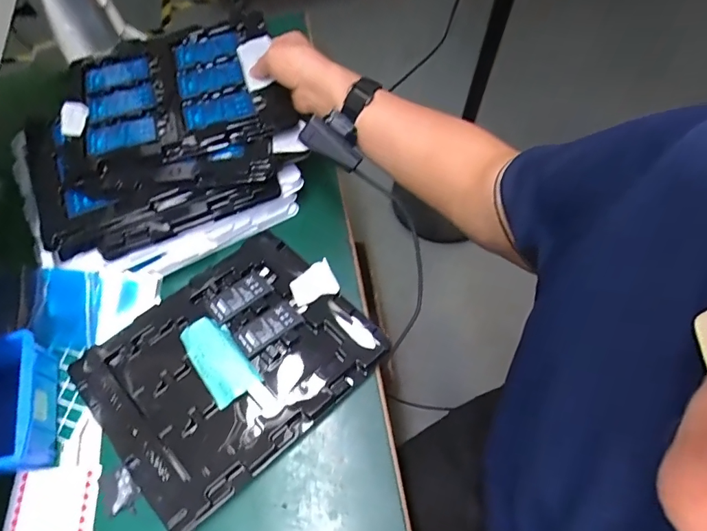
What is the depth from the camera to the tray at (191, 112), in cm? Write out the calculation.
Edge pixels: (53, 128), (299, 127)
True span across the view ≈ 30.4 cm
Apparent span = √((299 - 53)² + (128 - 127)²) = 246 px
Focal length ≈ 440 px
Distance = focal length · true span / apparent span = 440 · 30.4 / 246 = 54.4 cm
